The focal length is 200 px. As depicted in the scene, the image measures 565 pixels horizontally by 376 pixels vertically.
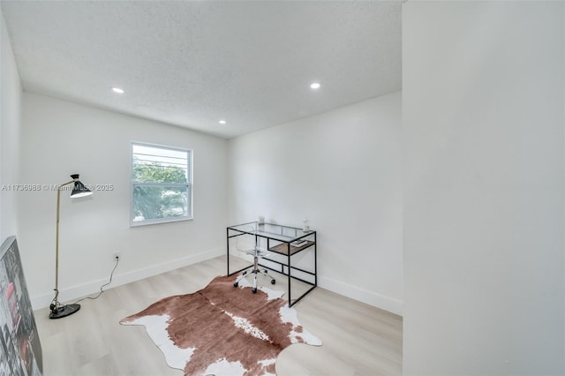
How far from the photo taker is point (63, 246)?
2469 millimetres

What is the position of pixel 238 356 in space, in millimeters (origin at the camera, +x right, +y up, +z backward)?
(-365, -1405, -1672)

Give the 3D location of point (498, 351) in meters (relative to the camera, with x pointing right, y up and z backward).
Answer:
(0.98, -0.74, -0.91)

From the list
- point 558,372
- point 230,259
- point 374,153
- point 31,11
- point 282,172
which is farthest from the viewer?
point 230,259

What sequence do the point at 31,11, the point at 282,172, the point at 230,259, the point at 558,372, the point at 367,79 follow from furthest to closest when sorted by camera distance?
1. the point at 230,259
2. the point at 282,172
3. the point at 367,79
4. the point at 31,11
5. the point at 558,372

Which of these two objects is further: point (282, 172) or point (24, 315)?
point (282, 172)

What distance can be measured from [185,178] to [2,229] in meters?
2.42

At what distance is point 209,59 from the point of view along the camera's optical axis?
1682 mm

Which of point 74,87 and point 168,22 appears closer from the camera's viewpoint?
point 168,22

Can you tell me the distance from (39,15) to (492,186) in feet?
9.01

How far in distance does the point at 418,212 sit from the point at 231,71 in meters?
1.87

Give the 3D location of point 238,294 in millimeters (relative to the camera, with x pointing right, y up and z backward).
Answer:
(-582, -1418, -2666)

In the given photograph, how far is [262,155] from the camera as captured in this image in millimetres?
3645

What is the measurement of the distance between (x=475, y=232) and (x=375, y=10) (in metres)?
1.39

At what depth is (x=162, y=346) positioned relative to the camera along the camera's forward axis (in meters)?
1.78

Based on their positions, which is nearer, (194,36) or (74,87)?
(194,36)

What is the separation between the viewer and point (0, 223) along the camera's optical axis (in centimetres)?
132

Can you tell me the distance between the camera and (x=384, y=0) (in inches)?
46.5

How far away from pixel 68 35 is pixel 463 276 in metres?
2.89

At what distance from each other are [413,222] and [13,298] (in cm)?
254

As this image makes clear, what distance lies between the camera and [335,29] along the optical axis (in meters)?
1.38

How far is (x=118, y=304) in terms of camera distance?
7.96 feet

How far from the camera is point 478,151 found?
3.13 ft
